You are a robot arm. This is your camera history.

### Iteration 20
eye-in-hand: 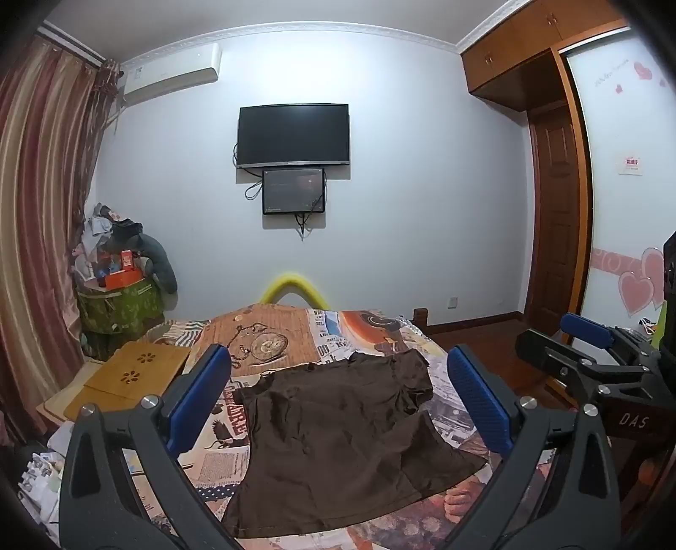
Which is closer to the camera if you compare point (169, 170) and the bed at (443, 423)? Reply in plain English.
That would be the bed at (443, 423).
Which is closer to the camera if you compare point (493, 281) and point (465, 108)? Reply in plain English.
Point (465, 108) sits closer.

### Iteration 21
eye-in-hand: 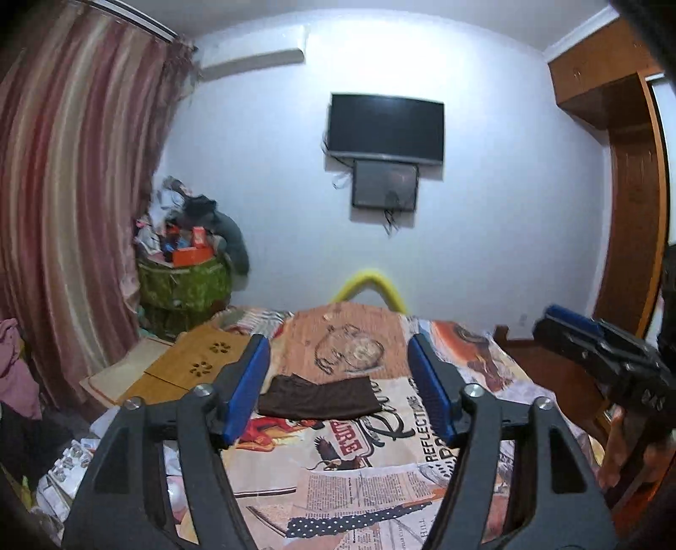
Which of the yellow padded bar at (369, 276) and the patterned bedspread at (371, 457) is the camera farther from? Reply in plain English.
The farther one is the yellow padded bar.
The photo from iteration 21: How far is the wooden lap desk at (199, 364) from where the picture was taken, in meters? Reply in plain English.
0.71 m.
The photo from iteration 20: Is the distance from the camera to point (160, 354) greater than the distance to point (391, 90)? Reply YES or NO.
NO
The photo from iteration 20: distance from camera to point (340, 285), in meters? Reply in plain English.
Roughly 1.80 m from the viewpoint.
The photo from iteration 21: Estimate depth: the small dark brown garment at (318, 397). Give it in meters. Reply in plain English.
Roughly 0.56 m from the viewpoint.
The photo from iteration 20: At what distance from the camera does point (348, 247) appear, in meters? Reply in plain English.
Roughly 1.76 m.
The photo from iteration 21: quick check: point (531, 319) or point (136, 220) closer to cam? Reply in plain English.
Point (136, 220) is in front.
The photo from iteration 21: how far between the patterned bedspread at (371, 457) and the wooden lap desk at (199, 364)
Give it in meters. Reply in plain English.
They're about 0.61 m apart.
